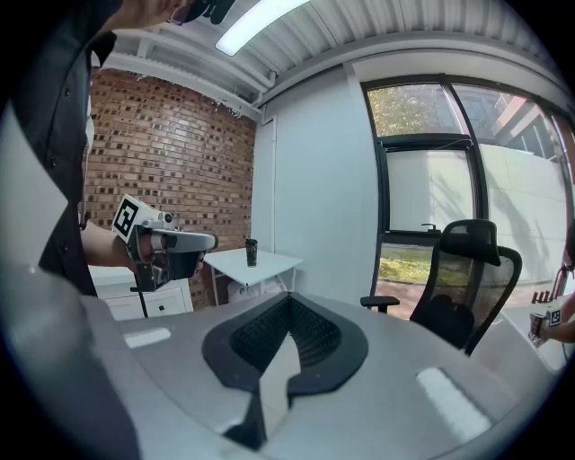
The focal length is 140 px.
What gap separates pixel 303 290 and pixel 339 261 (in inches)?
18.03

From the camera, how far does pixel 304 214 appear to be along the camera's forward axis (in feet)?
3.898

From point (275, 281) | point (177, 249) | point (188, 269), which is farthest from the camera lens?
point (275, 281)

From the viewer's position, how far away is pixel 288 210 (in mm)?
1289

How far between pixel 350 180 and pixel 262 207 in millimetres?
971

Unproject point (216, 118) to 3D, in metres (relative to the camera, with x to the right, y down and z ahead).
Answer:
(-0.820, -1.234, 1.164)

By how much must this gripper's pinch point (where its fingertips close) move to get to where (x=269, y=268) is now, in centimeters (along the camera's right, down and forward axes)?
(-13.5, 23.0, 82.1)

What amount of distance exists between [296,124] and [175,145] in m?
1.197

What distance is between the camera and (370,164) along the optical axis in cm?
82.1

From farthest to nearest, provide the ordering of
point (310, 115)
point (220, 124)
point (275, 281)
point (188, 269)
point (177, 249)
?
point (220, 124) > point (310, 115) > point (275, 281) > point (188, 269) > point (177, 249)

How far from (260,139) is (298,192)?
99.0 cm

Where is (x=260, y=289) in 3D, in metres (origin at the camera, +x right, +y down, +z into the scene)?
(-0.194, 0.424, 0.876)

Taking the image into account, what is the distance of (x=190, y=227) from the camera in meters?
1.113

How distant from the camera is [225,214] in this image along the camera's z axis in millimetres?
1397

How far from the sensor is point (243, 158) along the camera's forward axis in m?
1.520

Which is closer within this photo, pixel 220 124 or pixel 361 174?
pixel 361 174

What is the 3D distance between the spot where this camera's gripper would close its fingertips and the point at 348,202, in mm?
980

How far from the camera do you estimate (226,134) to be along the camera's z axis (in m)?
1.303

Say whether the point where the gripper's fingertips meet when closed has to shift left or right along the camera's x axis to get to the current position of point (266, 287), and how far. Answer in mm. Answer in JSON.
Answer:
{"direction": "left", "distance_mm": 158}

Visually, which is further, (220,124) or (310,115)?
(220,124)

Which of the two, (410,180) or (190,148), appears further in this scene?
(190,148)

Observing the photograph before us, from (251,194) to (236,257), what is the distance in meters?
0.848

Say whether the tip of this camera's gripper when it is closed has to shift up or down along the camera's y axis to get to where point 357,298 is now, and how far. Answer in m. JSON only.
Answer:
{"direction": "down", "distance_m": 0.481}

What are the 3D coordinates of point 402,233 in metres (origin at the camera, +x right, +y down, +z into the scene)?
(0.909, 0.041, 0.911)

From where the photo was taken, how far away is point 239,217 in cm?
153.7

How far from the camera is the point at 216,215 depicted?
131.8cm

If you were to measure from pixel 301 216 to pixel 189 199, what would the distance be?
3.477 feet
